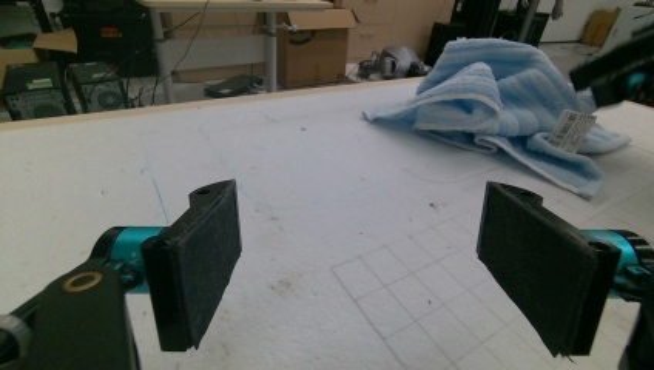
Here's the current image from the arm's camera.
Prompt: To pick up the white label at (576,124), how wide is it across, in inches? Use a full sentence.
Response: The physical width of the white label at (576,124) comes out to 1.0 inches.

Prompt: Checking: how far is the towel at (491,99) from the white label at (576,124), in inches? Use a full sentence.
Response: Taking depth into account, the towel at (491,99) and the white label at (576,124) are 3.1 inches apart.

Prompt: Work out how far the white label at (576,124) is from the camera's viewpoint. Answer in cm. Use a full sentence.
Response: From the viewpoint of this photo, the white label at (576,124) is 29.3 centimeters away.

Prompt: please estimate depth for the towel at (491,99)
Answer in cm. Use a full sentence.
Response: The range from the camera to the towel at (491,99) is 29.1 centimeters.

